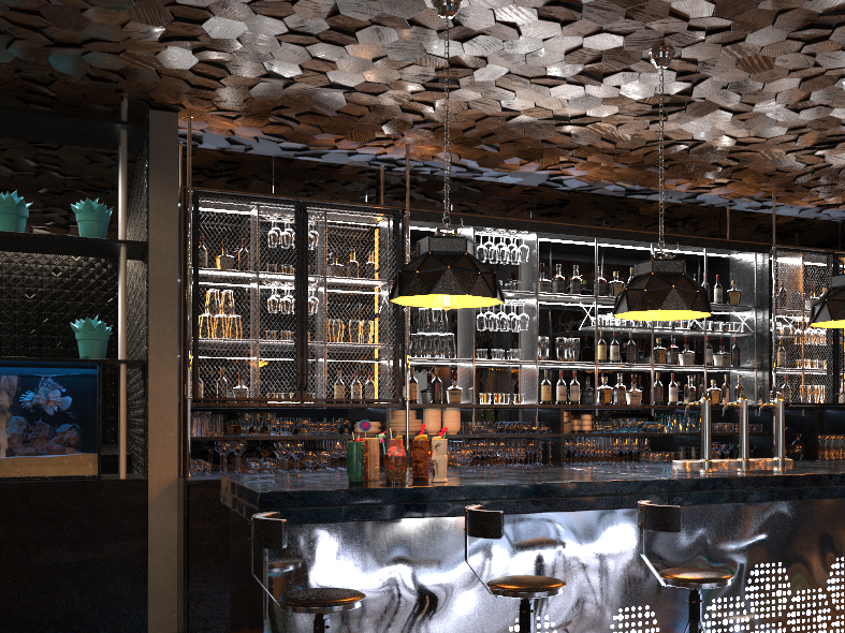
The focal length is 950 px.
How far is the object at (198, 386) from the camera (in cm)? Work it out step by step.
Edges: (199, 367), (199, 400)
True size ≈ 23.4 cm
Size in pixels = 400 - 367 = 33 px
Depth = focal length · true size / size in pixels = 950 · 23.4 / 33 = 673.6 cm
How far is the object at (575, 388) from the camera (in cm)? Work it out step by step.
Edges: (574, 371), (574, 404)
True size ≈ 28.9 cm
Size in pixels = 404 - 371 = 33 px
Depth = focal length · true size / size in pixels = 950 · 28.9 / 33 = 832.0 cm
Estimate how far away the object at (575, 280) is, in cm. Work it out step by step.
Edges: (576, 264), (576, 295)
True size ≈ 26.9 cm
Size in pixels = 295 - 264 = 31 px
Depth = focal length · true size / size in pixels = 950 · 26.9 / 31 = 824.4 cm
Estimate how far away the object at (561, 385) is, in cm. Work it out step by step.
Edges: (560, 370), (561, 404)
True size ≈ 29.1 cm
Size in pixels = √((561 - 560)² + (404 - 370)²) = 34 px
Depth = focal length · true size / size in pixels = 950 · 29.1 / 34 = 813.1 cm
